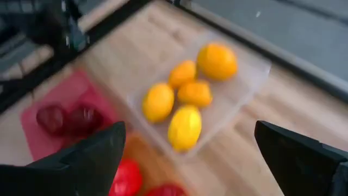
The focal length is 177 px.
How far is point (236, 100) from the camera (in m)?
0.396
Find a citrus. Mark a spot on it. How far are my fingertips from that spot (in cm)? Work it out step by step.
Where the fingertips would meet: at (194, 129), depth ≈ 10.9 cm
Citrus: at (185, 127), depth ≈ 32.9 cm
Ahead = object depth − fingertip depth = 32.9 − 10.9 = 22.0 cm
Right of the fingertips ≈ 0.4 cm
Down from the fingertips ≈ 3.4 cm
Straight-line distance = √(ahead² + right² + down²) = √(22.0² + 0.4² + 3.4²) = 22.3 cm
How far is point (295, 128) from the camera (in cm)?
34.2
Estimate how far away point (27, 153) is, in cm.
45.5
